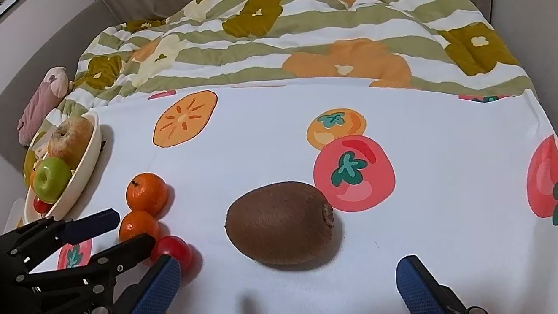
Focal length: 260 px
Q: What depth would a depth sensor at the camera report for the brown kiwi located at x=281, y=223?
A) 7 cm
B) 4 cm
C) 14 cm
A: C)
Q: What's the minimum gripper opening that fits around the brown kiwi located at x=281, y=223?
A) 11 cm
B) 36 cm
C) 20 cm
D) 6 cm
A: D)
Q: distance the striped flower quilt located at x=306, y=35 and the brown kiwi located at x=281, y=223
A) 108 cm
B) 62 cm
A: B)
